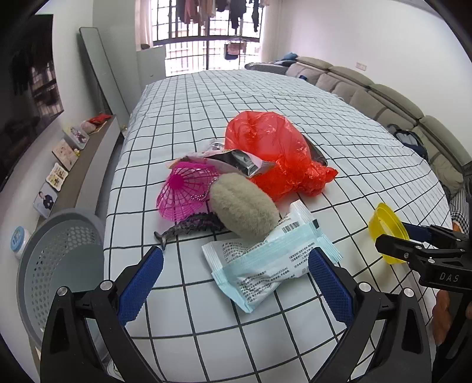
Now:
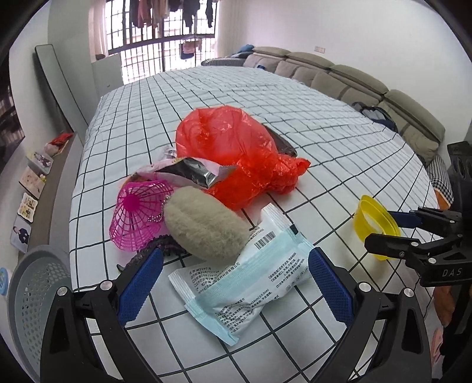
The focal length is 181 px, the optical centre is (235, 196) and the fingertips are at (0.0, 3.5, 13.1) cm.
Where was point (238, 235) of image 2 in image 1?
[271, 217]
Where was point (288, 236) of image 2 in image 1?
[310, 229]
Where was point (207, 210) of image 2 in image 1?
[249, 192]
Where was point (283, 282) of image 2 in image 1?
[301, 264]
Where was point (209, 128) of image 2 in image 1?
[256, 128]
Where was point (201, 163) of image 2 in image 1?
[247, 156]
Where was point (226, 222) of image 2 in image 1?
[263, 204]
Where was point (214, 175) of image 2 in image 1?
[257, 167]
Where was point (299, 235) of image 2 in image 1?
[319, 230]
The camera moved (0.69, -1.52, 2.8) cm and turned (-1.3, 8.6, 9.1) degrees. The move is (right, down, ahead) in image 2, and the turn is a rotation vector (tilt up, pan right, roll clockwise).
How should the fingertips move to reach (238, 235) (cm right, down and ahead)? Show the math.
Match in image 1: (271, 217)
Lens distortion: small
With the camera's turn undone = (271, 217) rotated by (1.3, -8.6, -9.1) degrees = (246, 209)
Parallax in y = 209 − 235 = -26 px
Pixels from centre = 209 − 196 = 13 px
Depth = (focal length × move down − pixels from centre × move ahead) ÷ parallax = (181 × (-1.52) − 13 × 2.8) ÷ (-26) = (-275.12 − 36.4) ÷ (-26) = -311.52 ÷ (-26) = 12.0 cm
Right of the camera = (x − centre x) × depth ÷ focal length = (238 − 235) × 12.0 ÷ 181 = 0.2 cm
Down from the camera = (y − centre y) × depth ÷ focal length = (235 − 196) × 12.0 ÷ 181 = 2.6 cm
From the fingertips = (right, down, depth) − fingertips = (0.2, 2.6, 12.0) − (0.0, 3.5, 13.1) = (0.2, -0.9, -1.1) cm
Between the fingers? maybe
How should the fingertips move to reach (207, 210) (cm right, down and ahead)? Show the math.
Match in image 1: (249, 192)
Lens distortion: small
With the camera's turn undone = (249, 192) rotated by (1.3, -8.6, -9.1) degrees = (221, 188)
Parallax in y = 188 − 210 = -22 px
Pixels from centre = 188 − 196 = -8 px
Depth = (focal length × move down − pixels from centre × move ahead) ÷ parallax = (181 × (-1.52) − (-8) × 2.8) ÷ (-22) = (-275.12 − (-22.4)) ÷ (-22) = -252.72 ÷ (-22) = 11.5 cm
Right of the camera = (x − centre x) × depth ÷ focal length = (207 − 235) × 11.5 ÷ 181 = -1.8 cm
Down from the camera = (y − centre y) × depth ÷ focal length = (210 − 196) × 11.5 ÷ 181 = 0.9 cm
From the fingertips = (right, down, depth) − fingertips = (-1.8, 0.9, 11.5) − (0.0, 3.5, 13.1) = (-1.8, -2.6, -1.6) cm
Between the fingers? no
